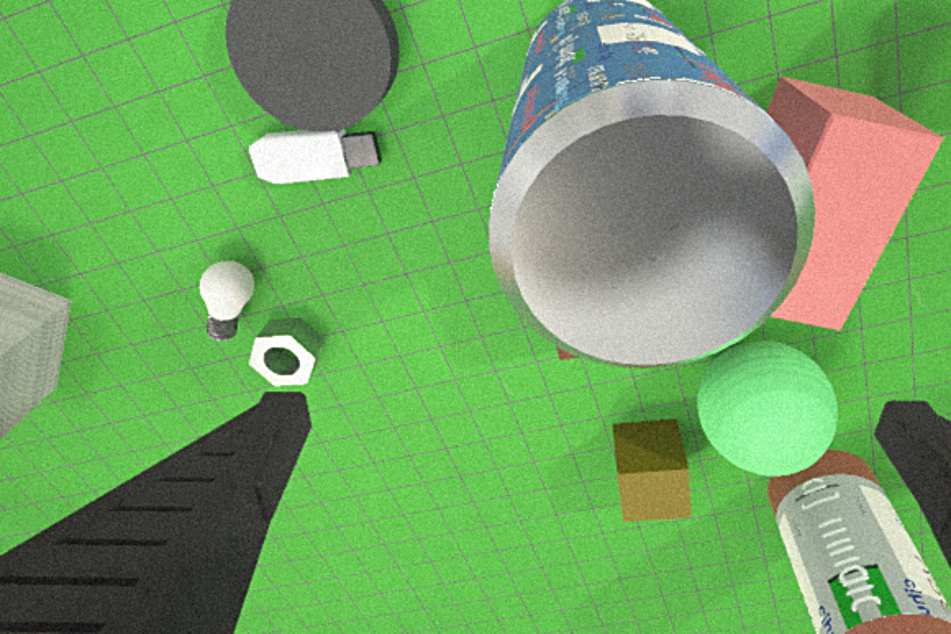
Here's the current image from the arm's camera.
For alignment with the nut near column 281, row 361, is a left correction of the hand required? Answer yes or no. yes
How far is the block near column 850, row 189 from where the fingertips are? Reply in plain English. About 0.131 meters from the block near column 850, row 189.
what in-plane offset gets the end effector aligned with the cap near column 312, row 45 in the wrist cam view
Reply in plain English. 0.082 meters to the left and 0.028 meters up to line up with the cap near column 312, row 45.
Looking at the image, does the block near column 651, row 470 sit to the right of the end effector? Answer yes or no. yes
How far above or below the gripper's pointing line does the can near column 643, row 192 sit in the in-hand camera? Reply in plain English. You need 0.029 meters up.
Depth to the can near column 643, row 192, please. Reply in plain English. The depth is 0.095 meters.
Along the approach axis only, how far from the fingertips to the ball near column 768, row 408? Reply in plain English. Around 0.102 meters forward.
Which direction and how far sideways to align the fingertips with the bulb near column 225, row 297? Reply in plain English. Maybe 0.130 meters to the left.
